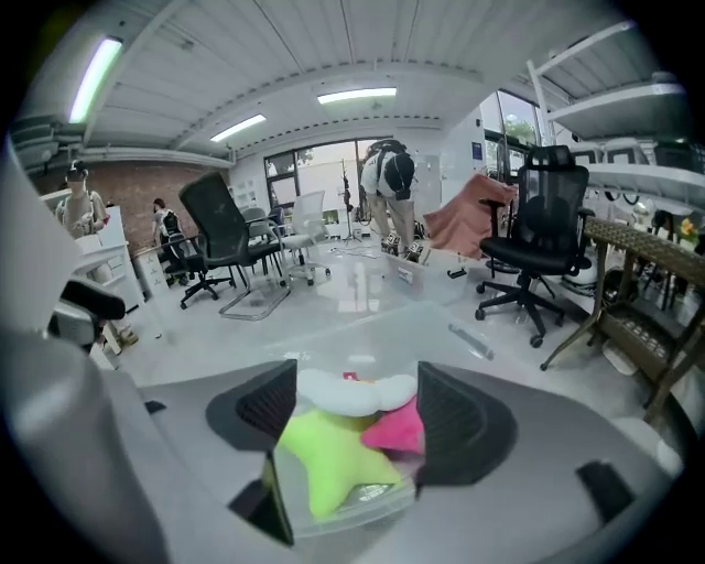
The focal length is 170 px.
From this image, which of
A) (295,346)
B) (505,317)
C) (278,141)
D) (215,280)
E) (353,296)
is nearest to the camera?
(295,346)

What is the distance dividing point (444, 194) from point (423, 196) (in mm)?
515

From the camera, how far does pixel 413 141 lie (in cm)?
327.6

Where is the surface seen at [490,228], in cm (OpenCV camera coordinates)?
(101.5, -39.9, 102.6)

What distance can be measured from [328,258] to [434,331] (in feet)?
6.971

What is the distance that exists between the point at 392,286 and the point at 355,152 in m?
4.155

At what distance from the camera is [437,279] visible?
943 mm

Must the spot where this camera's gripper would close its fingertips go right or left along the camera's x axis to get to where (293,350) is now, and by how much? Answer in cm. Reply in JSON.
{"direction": "left", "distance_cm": 17.5}

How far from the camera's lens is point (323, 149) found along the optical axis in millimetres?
3704

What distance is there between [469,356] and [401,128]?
4925 mm

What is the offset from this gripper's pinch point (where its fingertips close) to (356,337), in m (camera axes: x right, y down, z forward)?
(0.008, 0.127, 0.411)

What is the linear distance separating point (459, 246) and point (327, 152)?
14.185 ft

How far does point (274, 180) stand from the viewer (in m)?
4.053

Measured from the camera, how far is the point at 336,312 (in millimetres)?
1124

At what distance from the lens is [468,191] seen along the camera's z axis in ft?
3.124

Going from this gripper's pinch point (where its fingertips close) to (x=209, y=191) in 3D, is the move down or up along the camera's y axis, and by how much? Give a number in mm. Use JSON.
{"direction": "up", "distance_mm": 593}

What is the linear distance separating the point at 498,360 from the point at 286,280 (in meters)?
1.566

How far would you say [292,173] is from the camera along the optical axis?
3.971 metres

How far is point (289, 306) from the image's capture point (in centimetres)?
123.7

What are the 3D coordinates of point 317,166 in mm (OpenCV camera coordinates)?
(-1027, -3080, 3910)

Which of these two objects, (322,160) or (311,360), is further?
(322,160)

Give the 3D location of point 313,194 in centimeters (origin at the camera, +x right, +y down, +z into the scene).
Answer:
(-46.3, -94.7, 166.4)

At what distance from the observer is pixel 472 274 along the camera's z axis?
1513 mm

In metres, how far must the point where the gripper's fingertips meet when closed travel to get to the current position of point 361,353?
0.481

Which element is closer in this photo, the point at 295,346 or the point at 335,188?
the point at 295,346

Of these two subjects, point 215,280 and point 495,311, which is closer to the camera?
point 495,311

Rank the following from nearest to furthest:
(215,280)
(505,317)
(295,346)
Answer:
(295,346) → (505,317) → (215,280)
